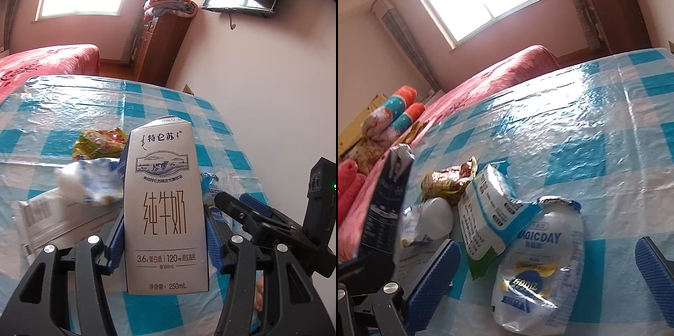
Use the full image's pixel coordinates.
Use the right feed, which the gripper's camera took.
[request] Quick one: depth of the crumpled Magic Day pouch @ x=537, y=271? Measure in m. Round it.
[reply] Maybe 0.12 m.
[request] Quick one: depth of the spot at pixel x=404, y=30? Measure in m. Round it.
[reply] Maybe 2.48 m.
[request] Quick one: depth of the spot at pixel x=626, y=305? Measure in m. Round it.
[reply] Maybe 0.09 m.
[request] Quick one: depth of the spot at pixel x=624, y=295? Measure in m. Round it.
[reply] Maybe 0.09 m.
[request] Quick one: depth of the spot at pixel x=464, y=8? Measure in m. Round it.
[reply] Maybe 2.31 m.
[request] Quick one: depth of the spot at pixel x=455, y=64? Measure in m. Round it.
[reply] Maybe 2.84 m.
